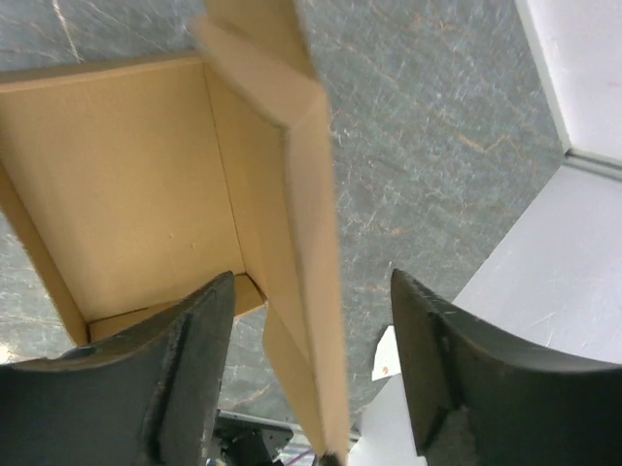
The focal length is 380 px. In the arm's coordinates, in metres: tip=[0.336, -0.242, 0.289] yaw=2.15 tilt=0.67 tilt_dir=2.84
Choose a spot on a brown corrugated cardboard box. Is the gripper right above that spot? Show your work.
Brown corrugated cardboard box: pixel (156, 175)
Going straight down, the gripper lands at: (310, 283)
Error right in the picture: about -0.010 m
Error up in the picture: about -0.030 m (as if seen from straight overhead; perspective puts the point's pixel above the landing spot)
Picture right, in the arm's axes = (cos(yaw), sin(yaw)) = (cos(2.15), sin(2.15)) = (-0.547, 0.837)
Picture up, in the arm's axes = (-sin(yaw), cos(yaw)) = (-0.837, -0.547)
Move = error right * picture right + error up * picture up = -0.010 * (-0.547, 0.837) + (-0.030) * (-0.837, -0.547) = (0.031, 0.008) m
Target = tip + move = (0.336, -0.242) + (0.031, 0.008) = (0.367, -0.234) m
Distance to move = sqrt(0.031^2 + 0.008^2) = 0.032 m
Lined up (within 0.02 m)? 0.032 >= 0.02, so no
